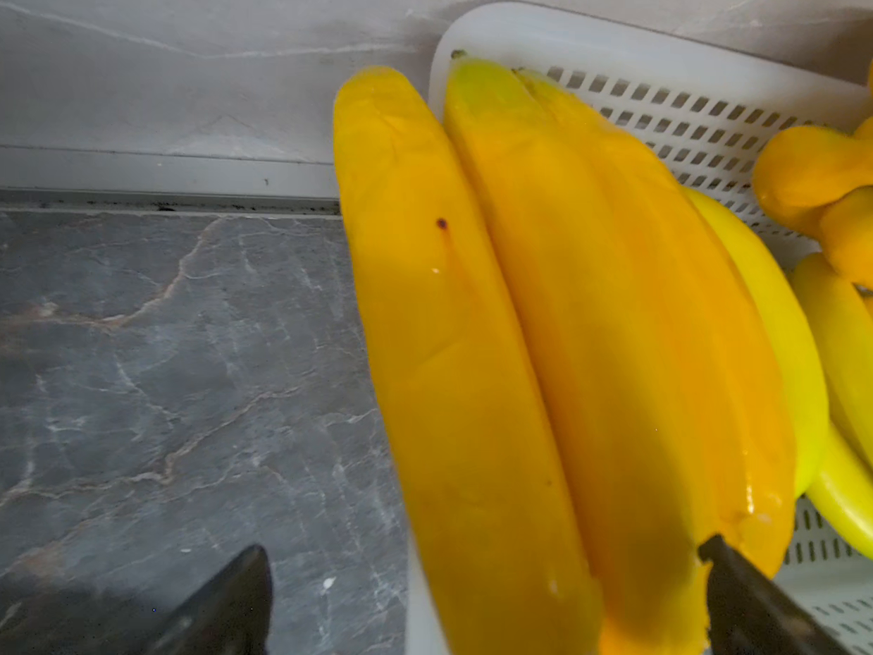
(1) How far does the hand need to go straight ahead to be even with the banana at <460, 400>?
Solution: 1.1 centimetres.
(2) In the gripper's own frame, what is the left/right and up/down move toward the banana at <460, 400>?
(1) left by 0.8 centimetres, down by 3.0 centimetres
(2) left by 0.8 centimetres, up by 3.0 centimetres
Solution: (2)
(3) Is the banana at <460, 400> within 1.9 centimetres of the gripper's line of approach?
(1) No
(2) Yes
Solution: (1)
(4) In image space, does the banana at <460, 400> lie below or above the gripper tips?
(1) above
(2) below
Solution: (1)
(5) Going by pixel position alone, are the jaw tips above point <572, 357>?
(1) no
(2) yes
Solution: (1)
